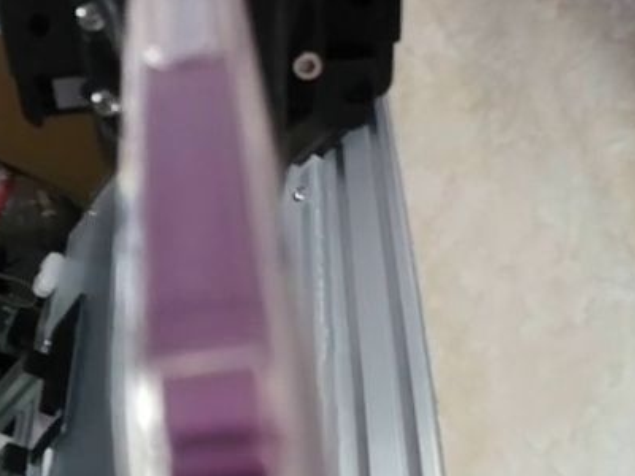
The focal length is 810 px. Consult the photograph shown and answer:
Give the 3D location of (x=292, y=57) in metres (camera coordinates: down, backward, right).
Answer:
(-0.040, -0.179, -0.005)

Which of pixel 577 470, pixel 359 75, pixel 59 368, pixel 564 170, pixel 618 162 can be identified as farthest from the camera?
pixel 59 368

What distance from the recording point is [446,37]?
1.423 feet

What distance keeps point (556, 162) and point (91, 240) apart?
64.3 cm

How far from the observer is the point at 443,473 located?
303 millimetres

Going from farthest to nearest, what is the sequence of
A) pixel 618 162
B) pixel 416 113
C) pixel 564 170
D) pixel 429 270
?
pixel 416 113 → pixel 429 270 → pixel 564 170 → pixel 618 162

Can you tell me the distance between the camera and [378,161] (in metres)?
0.438

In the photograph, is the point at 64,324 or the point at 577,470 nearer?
the point at 577,470

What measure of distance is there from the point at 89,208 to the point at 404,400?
2.218 ft

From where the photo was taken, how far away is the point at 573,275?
29.1 centimetres

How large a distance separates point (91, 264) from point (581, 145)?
614mm

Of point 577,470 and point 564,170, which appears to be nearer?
point 577,470

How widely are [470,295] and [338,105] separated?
15.5cm

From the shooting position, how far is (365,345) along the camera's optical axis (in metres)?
0.378

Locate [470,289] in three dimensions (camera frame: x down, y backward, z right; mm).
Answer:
(21, -335, 64)

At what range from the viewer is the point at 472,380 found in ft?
1.026

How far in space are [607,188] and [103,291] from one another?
1.813 ft

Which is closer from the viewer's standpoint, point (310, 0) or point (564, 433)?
point (310, 0)

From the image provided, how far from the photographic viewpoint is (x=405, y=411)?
0.336 m

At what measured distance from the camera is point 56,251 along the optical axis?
957 millimetres

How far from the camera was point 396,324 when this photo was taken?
1.202ft

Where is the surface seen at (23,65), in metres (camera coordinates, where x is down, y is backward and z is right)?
(-0.044, -0.195, -0.075)

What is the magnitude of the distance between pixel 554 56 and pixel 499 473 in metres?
0.182
